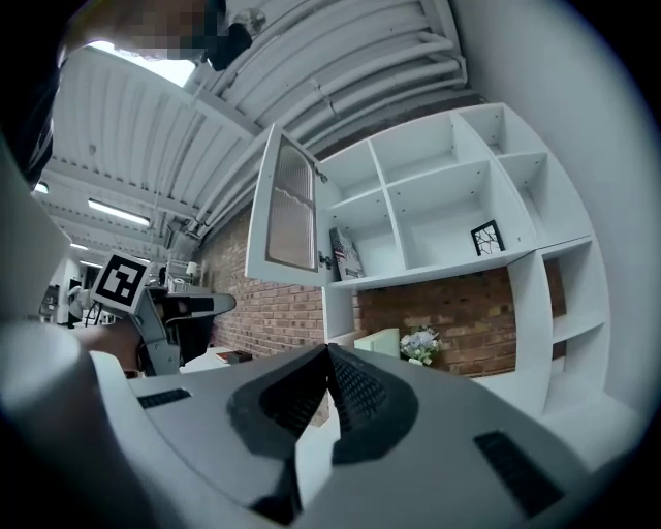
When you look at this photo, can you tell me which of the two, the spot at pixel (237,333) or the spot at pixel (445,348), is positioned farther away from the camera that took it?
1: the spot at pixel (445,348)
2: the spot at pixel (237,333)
2: the spot at pixel (237,333)
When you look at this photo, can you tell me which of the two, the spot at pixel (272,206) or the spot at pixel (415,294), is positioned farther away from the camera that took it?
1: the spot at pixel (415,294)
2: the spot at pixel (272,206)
1: the spot at pixel (415,294)
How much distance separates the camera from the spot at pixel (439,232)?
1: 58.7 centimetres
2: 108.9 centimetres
1: 58.7 centimetres
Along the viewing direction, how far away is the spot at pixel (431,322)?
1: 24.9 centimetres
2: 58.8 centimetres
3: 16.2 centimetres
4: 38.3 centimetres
2: 58.8 centimetres
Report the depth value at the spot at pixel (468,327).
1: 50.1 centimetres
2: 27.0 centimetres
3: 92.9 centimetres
1: 50.1 centimetres
